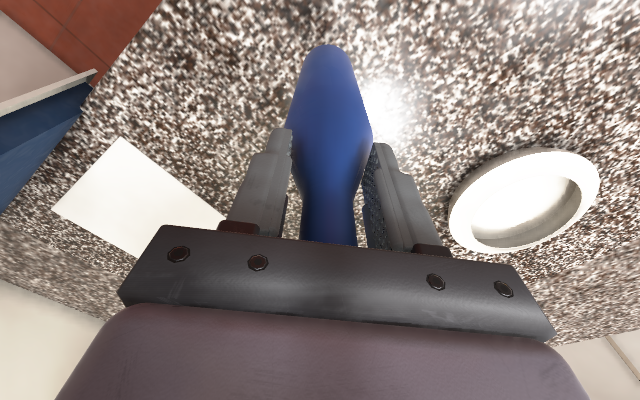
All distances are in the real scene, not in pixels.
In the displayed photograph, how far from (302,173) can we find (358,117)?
0.173 feet

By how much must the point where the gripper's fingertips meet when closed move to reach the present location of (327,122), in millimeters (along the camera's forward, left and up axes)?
(-7, 1, 18)

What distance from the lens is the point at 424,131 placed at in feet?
1.500

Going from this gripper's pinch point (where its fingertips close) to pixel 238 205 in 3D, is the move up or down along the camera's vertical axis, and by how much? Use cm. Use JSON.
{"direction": "down", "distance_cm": 2.6}

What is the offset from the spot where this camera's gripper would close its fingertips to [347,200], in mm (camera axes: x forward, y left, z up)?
(-35, -7, -24)

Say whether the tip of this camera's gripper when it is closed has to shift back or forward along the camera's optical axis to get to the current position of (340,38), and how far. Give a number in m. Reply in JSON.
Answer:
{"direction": "forward", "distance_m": 0.221}

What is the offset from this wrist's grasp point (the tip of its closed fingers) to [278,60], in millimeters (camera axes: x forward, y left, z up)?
(240, 66, 181)

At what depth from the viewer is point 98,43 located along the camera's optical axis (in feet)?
3.863

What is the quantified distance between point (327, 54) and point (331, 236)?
219mm

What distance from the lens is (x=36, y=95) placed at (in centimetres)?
37.9

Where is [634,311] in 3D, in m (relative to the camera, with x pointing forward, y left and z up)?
(0.814, -0.964, -0.342)

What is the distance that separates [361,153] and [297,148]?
0.035m

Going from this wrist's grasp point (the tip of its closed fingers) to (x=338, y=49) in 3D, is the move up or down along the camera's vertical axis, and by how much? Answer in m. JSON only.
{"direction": "up", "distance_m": 0.138}

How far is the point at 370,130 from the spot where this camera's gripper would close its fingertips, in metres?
0.035

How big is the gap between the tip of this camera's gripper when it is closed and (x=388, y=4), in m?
0.314

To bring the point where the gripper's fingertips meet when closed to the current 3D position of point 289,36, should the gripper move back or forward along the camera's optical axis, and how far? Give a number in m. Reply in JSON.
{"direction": "forward", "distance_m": 0.220}

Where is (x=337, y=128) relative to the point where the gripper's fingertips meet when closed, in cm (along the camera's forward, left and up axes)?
(-0.9, -0.4, 1.4)

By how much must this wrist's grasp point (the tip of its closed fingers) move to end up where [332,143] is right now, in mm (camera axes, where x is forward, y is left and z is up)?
(-16, -1, 5)

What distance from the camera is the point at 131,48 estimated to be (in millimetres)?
385

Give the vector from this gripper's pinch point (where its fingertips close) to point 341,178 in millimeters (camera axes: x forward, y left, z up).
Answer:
(-27, -5, -14)
